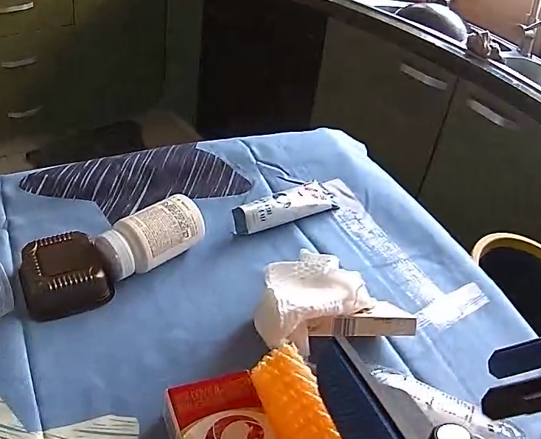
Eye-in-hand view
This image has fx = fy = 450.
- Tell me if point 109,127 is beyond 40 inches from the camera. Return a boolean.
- true
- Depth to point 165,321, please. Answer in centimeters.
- Point 165,321 appears at a camera distance of 32.4 centimeters.
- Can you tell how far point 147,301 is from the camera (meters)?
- From the viewpoint of this photo, point 147,301 is 0.335 meters away.
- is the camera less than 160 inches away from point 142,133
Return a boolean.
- true
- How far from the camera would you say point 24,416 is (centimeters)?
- Point 24,416 appears at a camera distance of 23.7 centimeters.
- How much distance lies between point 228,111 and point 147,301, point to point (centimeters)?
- The direct distance between point 228,111 and point 147,301 works out to 134.4 centimeters.
